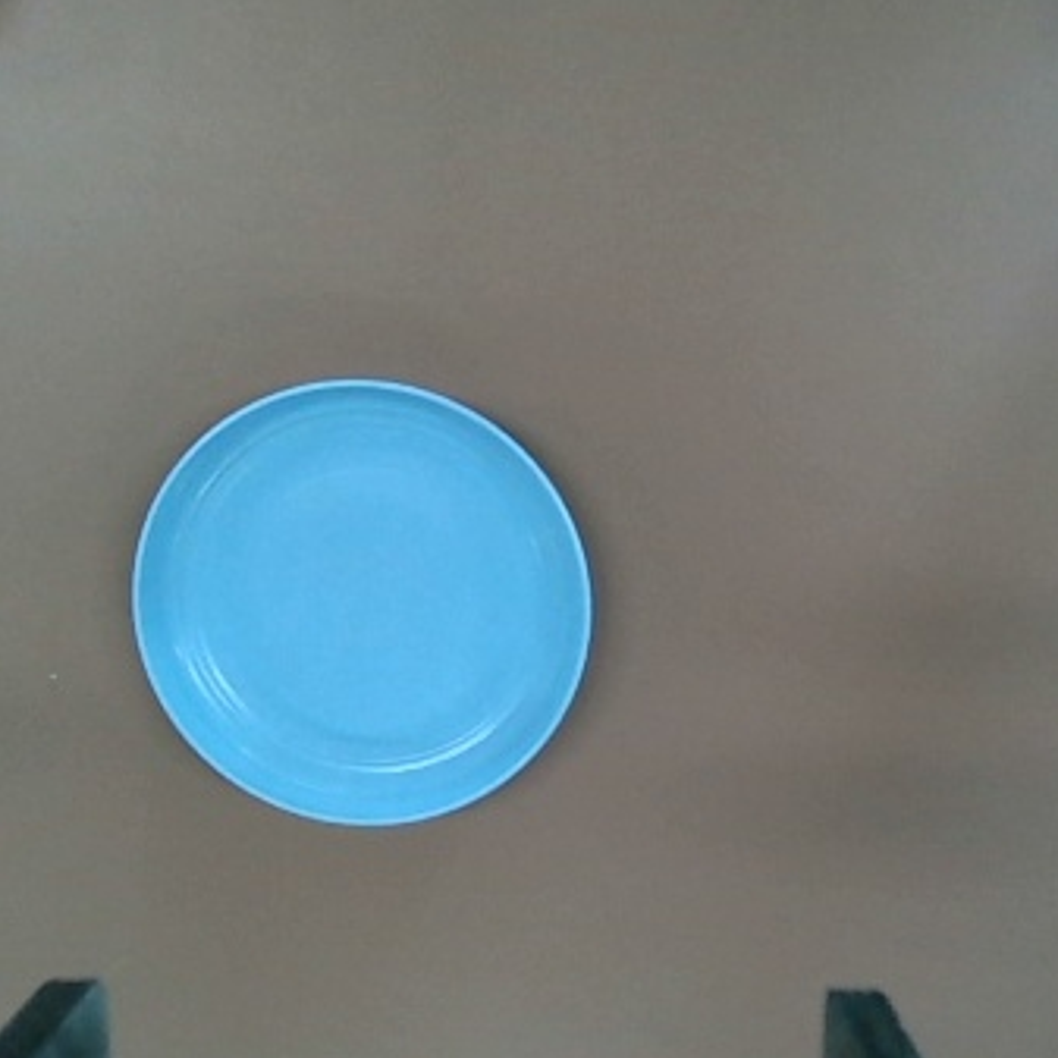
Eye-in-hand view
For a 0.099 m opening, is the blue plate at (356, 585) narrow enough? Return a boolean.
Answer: false
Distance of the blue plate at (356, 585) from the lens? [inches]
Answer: 21.4
